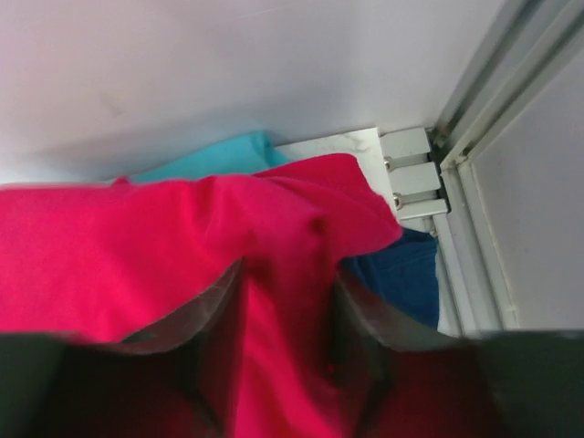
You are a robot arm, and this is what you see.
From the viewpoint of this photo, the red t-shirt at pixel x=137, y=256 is 17.3 centimeters away.
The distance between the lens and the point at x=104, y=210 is 18.2 centimeters.
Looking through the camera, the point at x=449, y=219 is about 26.3 centimeters away.
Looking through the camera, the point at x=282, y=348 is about 13.2 centimeters away.
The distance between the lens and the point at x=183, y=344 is 6.9 centimeters.
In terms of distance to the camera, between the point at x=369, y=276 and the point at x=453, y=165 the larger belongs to the point at x=453, y=165.
